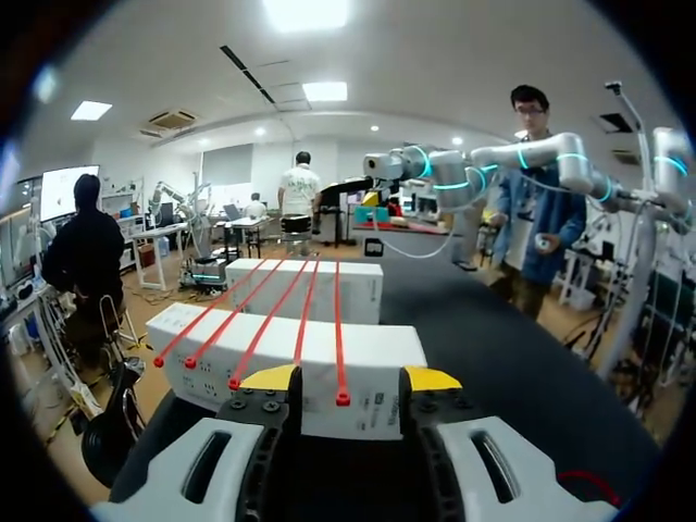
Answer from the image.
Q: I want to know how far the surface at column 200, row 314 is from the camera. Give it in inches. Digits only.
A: 8
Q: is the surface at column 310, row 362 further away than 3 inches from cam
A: Yes.
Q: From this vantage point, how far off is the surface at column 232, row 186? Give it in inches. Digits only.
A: 197
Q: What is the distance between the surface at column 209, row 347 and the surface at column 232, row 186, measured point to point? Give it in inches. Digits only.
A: 238
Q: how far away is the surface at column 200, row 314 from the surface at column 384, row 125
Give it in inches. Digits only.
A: 180
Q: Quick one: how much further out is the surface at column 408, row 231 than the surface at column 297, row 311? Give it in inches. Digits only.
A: 59
